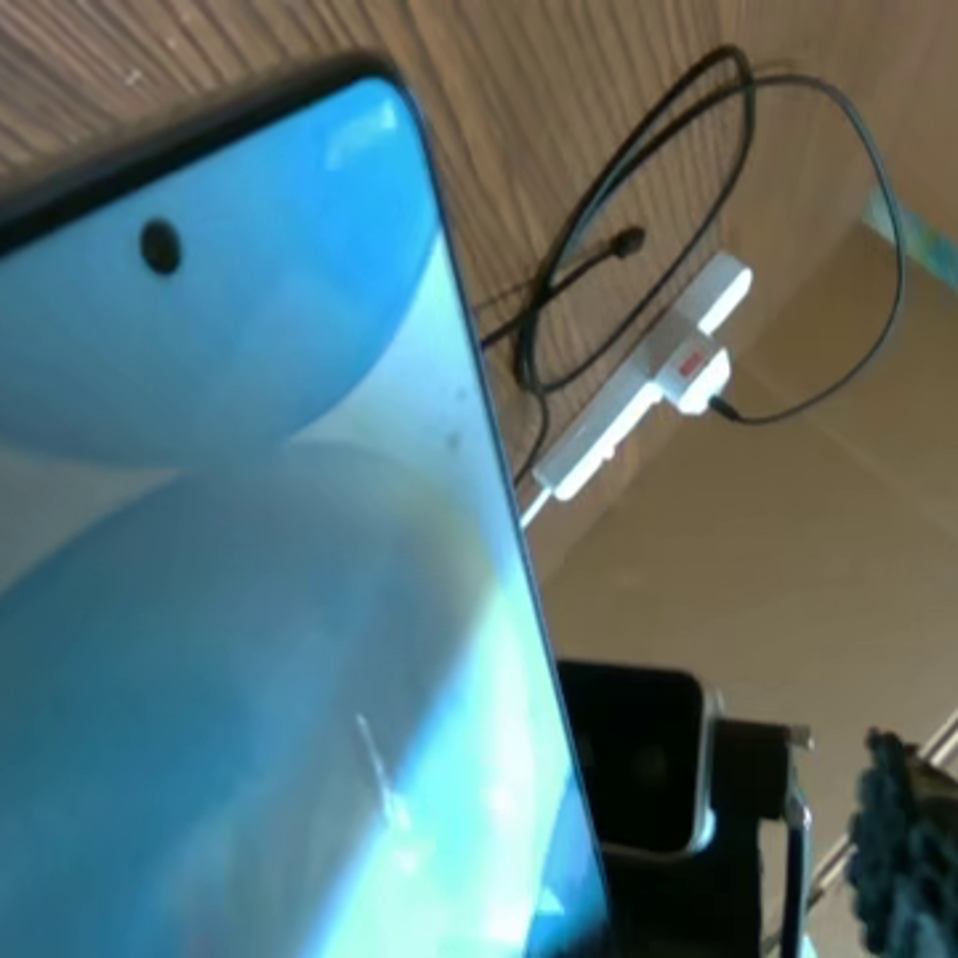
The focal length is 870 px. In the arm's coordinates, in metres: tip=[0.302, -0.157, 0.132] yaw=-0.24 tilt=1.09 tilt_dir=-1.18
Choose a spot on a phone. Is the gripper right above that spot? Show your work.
Phone: pixel (142, 717)
Going straight down, the gripper lands at: (483, 716)
Error right in the picture: about -0.013 m
Error up in the picture: about 0.047 m
Picture right, in the arm's axes = (cos(yaw), sin(yaw)) = (cos(-0.24), sin(-0.24)) = (0.971, -0.238)
Picture up, in the arm's axes = (-sin(yaw), cos(yaw)) = (0.238, 0.971)
Move = error right * picture right + error up * picture up = -0.013 * (0.971, -0.238) + 0.047 * (0.238, 0.971) = (-0.001, 0.049) m
New position = tip + move = (0.302, -0.157) + (-0.001, 0.049) = (0.301, -0.108) m
Length of the move = sqrt((-0.001)^2 + 0.049^2) = 0.049 m
Lined up (within 0.02 m)? 0.049 >= 0.02, so no
